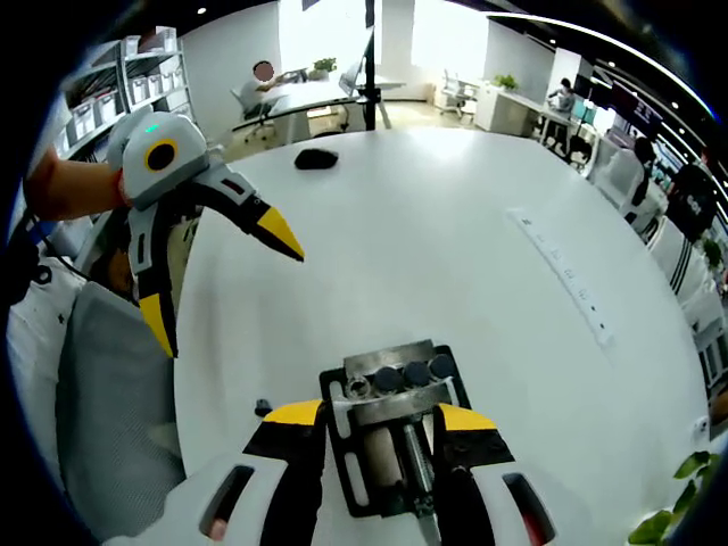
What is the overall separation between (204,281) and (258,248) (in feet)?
0.320

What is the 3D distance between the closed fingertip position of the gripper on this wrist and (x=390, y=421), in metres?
0.060

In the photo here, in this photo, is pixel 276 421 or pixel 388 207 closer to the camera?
pixel 276 421

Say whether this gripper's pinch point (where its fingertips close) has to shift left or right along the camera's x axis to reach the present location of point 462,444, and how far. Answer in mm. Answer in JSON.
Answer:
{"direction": "right", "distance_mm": 26}

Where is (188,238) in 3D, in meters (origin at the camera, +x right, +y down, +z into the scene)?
(-1.324, -0.365, 1.304)

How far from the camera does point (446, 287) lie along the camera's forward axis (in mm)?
288

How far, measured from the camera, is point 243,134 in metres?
2.551

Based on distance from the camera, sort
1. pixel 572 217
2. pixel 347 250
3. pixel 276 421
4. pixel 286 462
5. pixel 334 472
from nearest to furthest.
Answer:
pixel 286 462
pixel 276 421
pixel 334 472
pixel 347 250
pixel 572 217

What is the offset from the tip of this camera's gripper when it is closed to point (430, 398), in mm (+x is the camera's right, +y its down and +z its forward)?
(39, 23, 46)

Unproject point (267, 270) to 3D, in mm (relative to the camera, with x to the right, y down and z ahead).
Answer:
(-143, -26, 298)

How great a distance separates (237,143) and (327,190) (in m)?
3.166

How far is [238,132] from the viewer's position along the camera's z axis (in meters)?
2.657

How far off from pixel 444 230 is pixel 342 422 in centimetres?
29.1

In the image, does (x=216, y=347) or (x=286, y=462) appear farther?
(x=216, y=347)

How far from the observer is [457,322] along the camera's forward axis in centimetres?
26.1

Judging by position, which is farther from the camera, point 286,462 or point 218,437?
point 218,437

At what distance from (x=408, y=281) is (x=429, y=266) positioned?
0.037 metres

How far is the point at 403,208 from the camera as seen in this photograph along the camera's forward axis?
0.372 meters

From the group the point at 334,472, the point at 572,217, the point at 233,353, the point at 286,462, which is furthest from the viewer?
the point at 572,217

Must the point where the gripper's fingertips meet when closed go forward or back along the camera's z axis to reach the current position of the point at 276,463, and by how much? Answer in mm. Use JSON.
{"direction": "back", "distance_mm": 69}

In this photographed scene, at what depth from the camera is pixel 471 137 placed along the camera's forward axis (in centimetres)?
62.1

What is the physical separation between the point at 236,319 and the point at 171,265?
1.522 m

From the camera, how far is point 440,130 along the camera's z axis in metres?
0.631

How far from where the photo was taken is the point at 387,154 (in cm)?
49.3

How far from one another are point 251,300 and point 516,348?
324mm

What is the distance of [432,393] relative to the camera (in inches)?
6.83

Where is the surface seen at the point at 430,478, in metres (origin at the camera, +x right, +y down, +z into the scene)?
(0.043, 0.146, 0.142)
